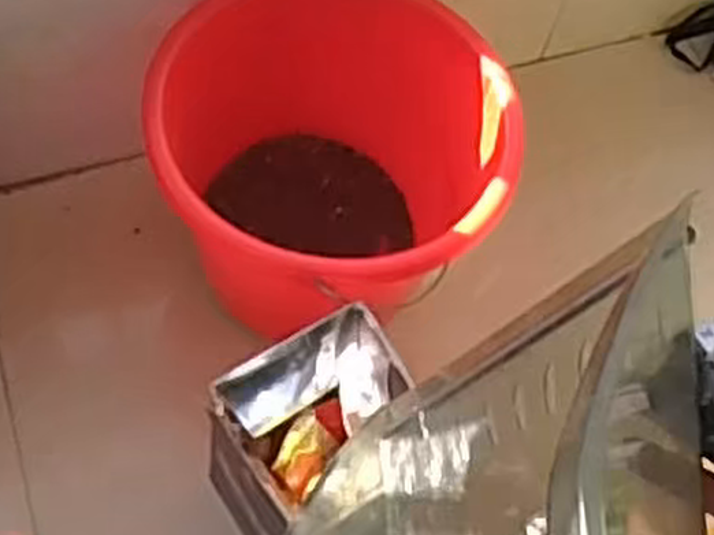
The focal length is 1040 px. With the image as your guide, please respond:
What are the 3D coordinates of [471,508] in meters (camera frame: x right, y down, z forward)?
(0.062, 0.128, 0.579)

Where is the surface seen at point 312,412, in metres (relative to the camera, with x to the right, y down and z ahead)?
(-0.031, 0.099, 0.739)

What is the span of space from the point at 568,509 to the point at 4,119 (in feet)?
2.241

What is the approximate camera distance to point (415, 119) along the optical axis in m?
0.898

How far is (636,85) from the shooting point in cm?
112.2

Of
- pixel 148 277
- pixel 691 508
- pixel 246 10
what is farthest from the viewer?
pixel 148 277

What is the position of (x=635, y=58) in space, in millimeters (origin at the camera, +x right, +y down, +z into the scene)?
(304, -229, 1116)

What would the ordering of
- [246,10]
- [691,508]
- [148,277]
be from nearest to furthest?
[691,508] → [246,10] → [148,277]

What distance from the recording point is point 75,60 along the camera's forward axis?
2.846 feet

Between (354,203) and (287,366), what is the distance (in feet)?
0.956

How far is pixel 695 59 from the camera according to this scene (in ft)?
3.689

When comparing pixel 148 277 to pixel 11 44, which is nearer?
pixel 11 44

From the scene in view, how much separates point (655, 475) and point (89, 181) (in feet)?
2.189

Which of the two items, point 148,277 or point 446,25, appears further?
point 148,277

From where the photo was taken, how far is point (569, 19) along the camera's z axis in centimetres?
104.7

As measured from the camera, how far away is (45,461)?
0.874 metres

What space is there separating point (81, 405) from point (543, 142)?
1.751 ft

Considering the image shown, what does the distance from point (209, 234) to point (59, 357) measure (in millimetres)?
245

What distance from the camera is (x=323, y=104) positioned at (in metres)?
0.881

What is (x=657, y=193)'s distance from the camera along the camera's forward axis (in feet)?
3.592

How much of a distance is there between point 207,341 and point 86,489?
0.517 feet

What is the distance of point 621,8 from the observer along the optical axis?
1.071 m
